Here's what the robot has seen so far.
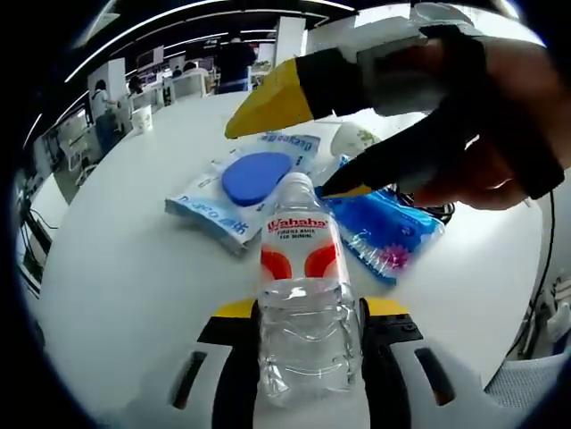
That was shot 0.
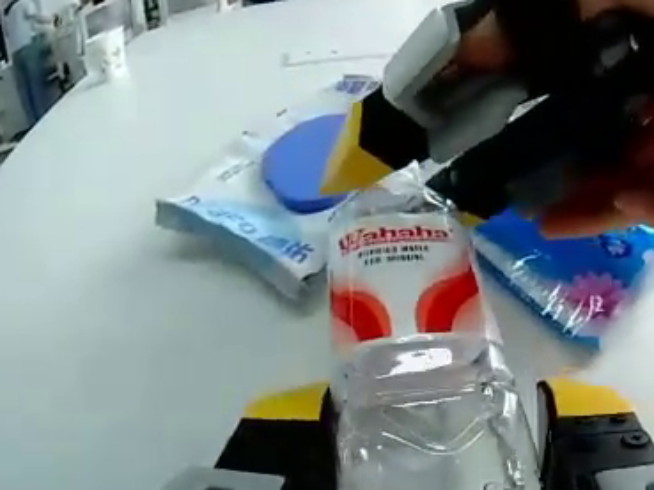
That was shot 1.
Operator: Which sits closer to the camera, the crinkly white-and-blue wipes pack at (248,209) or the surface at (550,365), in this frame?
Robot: The surface at (550,365).
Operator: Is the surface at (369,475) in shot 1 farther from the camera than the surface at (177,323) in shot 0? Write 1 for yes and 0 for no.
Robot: 0
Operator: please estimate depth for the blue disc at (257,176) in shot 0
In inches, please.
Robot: 8.6 inches.
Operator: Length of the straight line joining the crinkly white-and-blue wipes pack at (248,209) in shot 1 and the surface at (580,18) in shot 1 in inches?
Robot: 7.3 inches.
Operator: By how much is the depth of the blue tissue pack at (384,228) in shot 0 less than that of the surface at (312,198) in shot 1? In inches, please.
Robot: 1.4 inches.
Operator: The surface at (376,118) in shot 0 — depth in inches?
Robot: 21.7 inches.
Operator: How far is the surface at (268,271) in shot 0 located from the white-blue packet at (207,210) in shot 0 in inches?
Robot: 4.0 inches.
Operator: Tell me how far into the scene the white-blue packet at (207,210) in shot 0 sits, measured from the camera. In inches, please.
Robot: 6.4 inches.
